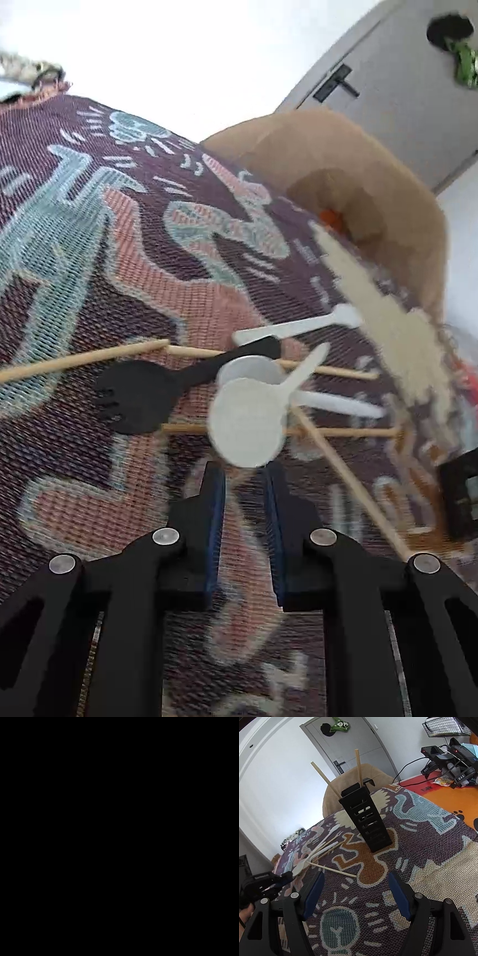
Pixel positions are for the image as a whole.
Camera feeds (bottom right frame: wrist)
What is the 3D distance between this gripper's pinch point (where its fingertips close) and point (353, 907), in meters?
0.07

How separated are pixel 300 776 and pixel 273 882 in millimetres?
1774

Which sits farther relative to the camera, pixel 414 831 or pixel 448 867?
pixel 414 831

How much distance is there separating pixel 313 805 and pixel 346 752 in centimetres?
100.4

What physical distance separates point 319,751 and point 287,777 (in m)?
0.65

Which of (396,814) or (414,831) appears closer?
(414,831)

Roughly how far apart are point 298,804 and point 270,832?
3.261ft

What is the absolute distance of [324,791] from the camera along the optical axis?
1.62 metres

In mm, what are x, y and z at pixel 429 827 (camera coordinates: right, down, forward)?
(139, -19, 188)

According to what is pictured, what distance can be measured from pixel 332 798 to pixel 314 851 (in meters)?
0.52

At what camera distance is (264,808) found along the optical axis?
1.59 meters

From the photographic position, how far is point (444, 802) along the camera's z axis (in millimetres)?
226

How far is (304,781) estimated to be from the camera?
4.868 ft

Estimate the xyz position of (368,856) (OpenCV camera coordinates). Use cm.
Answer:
(2.1, 3.9, 22.0)

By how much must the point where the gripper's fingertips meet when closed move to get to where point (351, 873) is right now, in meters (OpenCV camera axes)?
(-0.011, 0.026, 0.081)

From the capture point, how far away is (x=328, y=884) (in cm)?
21.3

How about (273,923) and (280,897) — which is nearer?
(273,923)

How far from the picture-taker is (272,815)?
5.590ft

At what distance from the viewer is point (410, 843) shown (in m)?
0.19

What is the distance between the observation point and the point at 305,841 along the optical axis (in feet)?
1.60

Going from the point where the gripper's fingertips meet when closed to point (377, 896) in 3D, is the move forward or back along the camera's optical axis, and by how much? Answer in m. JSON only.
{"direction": "forward", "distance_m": 0.019}

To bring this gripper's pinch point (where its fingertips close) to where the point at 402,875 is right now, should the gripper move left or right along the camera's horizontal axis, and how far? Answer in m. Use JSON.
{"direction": "right", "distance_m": 0.068}

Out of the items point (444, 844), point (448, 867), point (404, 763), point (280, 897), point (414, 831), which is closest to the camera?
point (448, 867)

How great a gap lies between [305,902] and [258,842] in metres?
3.01

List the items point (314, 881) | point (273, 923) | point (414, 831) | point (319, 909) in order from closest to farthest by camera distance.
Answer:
1. point (273, 923)
2. point (314, 881)
3. point (319, 909)
4. point (414, 831)

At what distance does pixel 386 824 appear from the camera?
0.27 m

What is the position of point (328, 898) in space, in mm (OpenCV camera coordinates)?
(-56, 116, 184)
